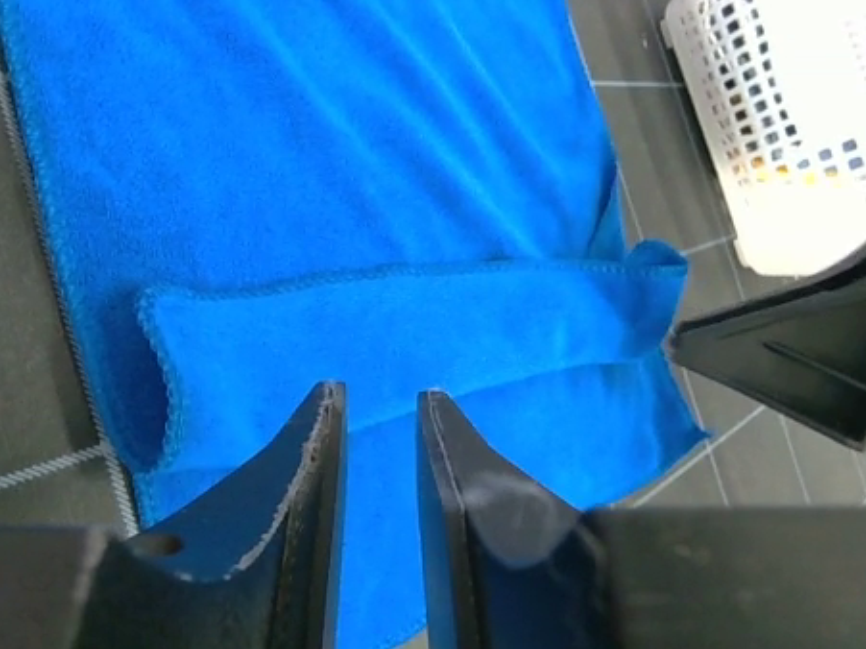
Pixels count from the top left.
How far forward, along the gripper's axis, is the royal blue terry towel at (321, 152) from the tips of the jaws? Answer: Measured along the approach axis, the fingertips are short of the royal blue terry towel by 14.0 cm.
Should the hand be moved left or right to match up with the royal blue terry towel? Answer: For alignment with the royal blue terry towel, the direction of travel is left.
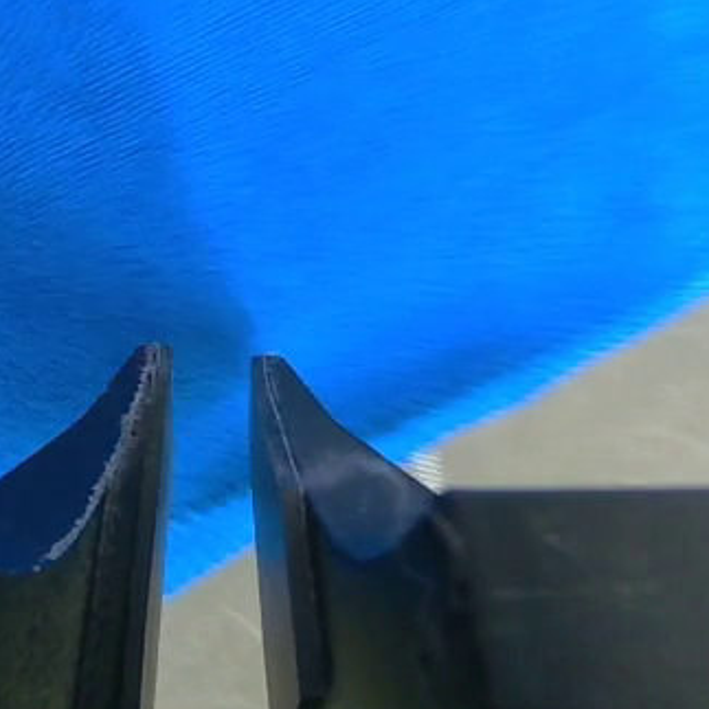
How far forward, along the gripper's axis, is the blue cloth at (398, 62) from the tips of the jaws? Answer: Measured along the approach axis, the fingertips are short of the blue cloth by 4.2 cm.
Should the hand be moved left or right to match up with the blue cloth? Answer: For alignment with the blue cloth, the direction of travel is right.
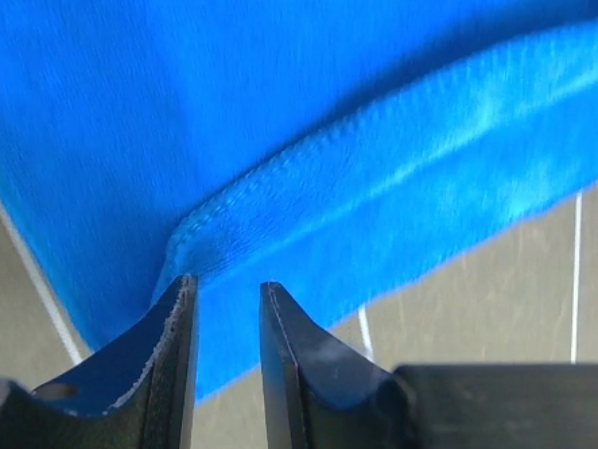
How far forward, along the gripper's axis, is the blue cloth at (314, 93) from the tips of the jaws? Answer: Measured along the approach axis, the fingertips are short of the blue cloth by 5.5 cm.
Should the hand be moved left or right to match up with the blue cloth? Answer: For alignment with the blue cloth, the direction of travel is right.
